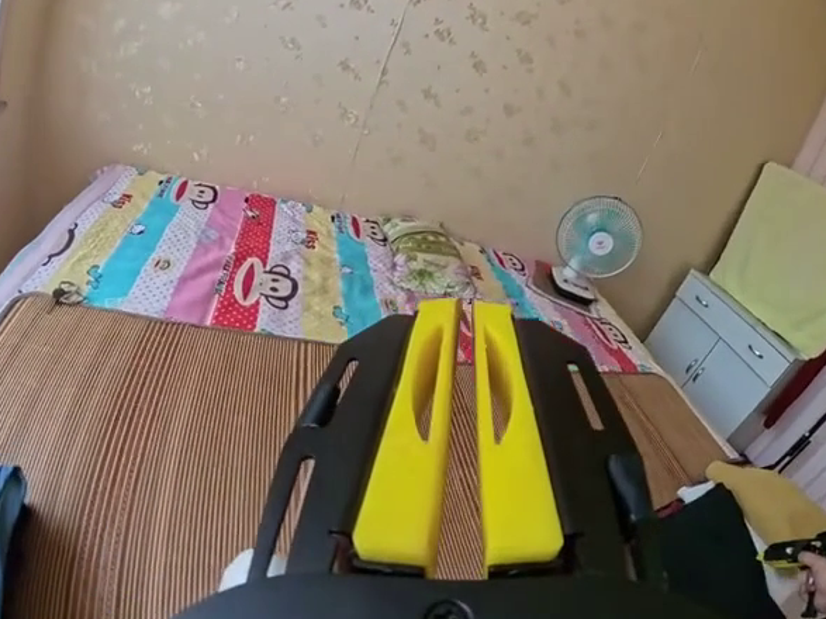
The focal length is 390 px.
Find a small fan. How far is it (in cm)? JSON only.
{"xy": [598, 239], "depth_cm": 183.3}
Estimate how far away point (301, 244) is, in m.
1.418
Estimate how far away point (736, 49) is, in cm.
177.4
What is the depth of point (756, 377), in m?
2.054
